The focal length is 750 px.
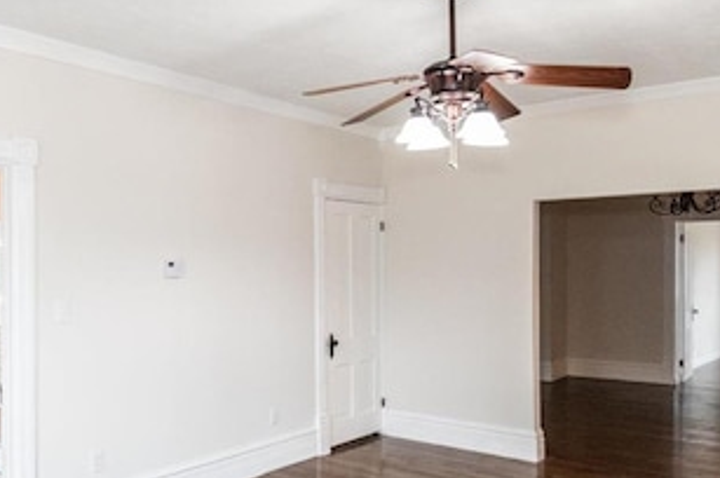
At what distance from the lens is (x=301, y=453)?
584 cm

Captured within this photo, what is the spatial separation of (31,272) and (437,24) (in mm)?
2515

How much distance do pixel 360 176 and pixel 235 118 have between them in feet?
5.22

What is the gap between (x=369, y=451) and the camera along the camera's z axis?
6238 millimetres

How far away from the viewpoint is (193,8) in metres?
3.69

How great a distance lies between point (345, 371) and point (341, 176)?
1653 millimetres

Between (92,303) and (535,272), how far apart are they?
11.7 feet

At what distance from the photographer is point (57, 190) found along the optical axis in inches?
160

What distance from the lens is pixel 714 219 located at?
34.4 ft

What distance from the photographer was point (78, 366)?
13.5 feet

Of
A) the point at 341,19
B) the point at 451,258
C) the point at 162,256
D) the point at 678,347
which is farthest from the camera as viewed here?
the point at 678,347

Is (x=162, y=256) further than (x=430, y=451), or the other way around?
(x=430, y=451)

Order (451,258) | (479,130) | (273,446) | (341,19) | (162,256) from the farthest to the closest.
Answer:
(451,258), (273,446), (162,256), (341,19), (479,130)

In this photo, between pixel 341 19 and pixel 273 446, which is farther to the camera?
pixel 273 446

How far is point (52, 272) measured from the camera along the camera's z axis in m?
3.99

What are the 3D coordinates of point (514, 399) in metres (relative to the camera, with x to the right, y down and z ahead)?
(1.21, 1.32, 6.22)

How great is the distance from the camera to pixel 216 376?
5130mm

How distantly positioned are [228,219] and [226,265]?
13.1 inches

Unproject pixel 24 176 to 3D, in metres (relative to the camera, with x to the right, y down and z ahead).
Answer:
(-1.82, -0.34, 3.87)

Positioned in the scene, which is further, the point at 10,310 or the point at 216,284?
the point at 216,284

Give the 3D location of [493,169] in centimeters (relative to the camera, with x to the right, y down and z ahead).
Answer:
(103, -53, 644)

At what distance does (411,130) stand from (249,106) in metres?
2.36

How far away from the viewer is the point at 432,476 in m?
5.55
